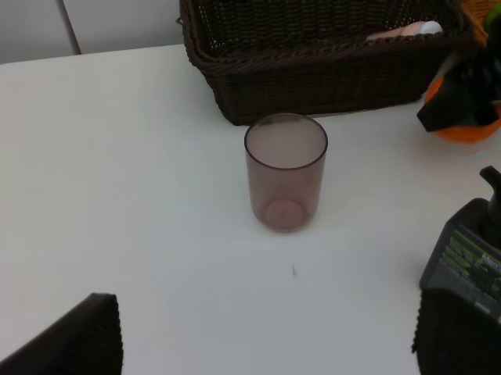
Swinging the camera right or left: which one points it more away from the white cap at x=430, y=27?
left
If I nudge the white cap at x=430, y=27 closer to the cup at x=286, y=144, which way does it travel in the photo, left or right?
left
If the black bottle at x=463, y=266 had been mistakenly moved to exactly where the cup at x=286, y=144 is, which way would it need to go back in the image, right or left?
right
